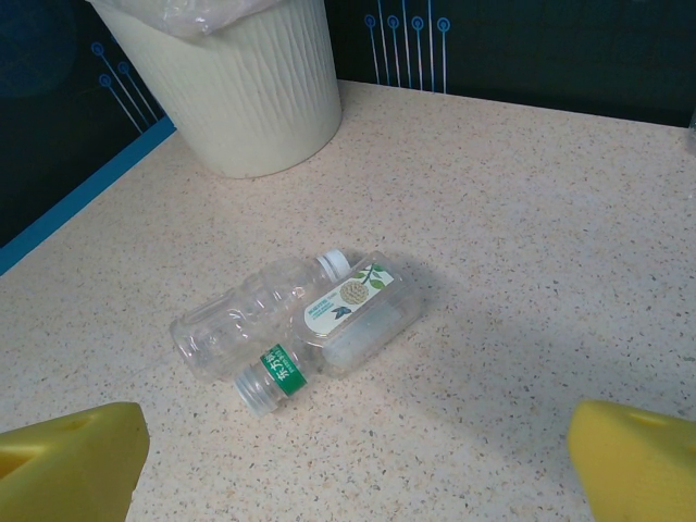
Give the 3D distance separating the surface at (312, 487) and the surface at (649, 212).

38.9 cm

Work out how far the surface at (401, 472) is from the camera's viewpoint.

30.5 cm

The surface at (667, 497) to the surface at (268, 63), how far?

47.4 cm

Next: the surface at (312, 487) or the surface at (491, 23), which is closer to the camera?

The surface at (312, 487)

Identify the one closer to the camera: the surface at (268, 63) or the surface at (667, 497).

The surface at (667, 497)

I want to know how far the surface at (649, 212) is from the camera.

40.0 cm

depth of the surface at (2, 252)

58.3 cm

